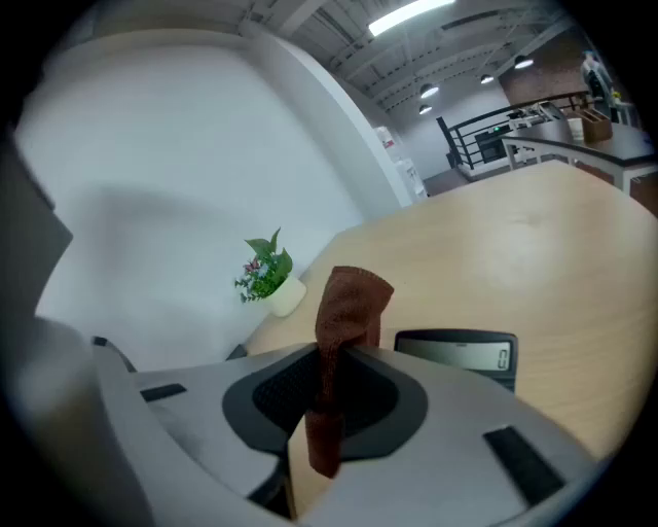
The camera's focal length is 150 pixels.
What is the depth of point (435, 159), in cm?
370.1
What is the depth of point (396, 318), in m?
0.22
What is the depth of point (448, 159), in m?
3.46
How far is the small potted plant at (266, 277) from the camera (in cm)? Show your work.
Real span ≈ 22.9 cm
Edges: (249, 239), (283, 316)
Span in the image = √((283 − 249)² + (316 − 239)²) = 84 px
Depth = focal length × real span / span in the image = 150 × 22.9 / 84 = 40.9 cm
